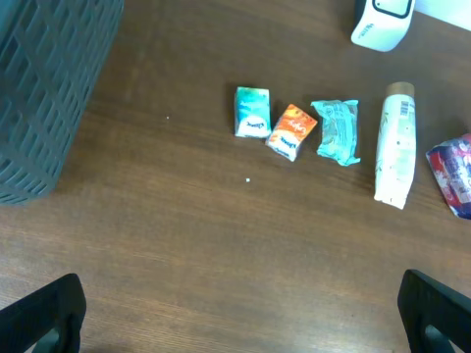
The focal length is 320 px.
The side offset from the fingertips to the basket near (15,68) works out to 0.167m to the left.
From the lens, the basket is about 0.230m away.
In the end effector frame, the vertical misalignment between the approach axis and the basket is 0.042m up.
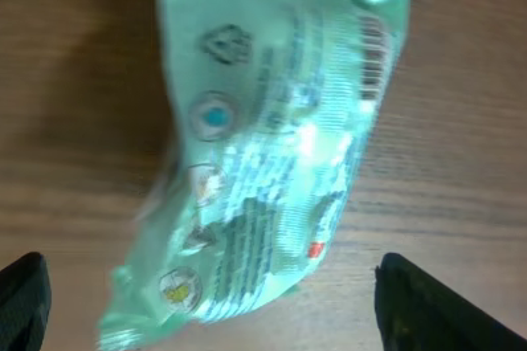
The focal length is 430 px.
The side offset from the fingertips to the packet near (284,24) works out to 0.019m to the right.
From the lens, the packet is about 0.104m away.
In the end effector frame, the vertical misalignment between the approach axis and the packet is 0.049m up.
